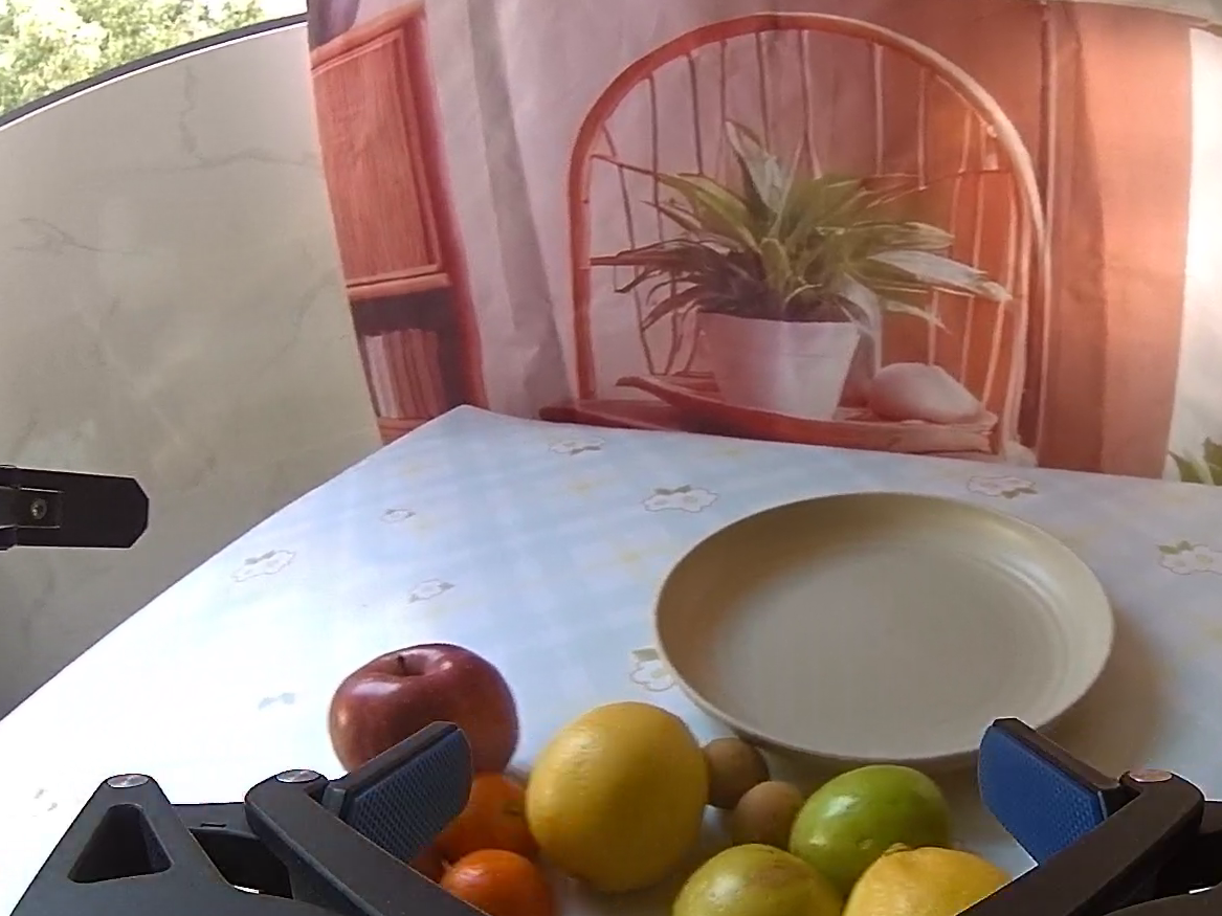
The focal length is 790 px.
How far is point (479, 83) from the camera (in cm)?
60.2
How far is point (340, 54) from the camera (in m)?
0.625
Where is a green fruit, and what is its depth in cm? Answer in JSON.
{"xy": [747, 891], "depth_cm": 18.5}
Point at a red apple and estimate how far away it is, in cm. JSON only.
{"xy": [426, 683], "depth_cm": 24.8}
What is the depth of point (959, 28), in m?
0.451
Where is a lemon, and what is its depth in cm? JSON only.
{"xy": [618, 787], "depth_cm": 21.4}
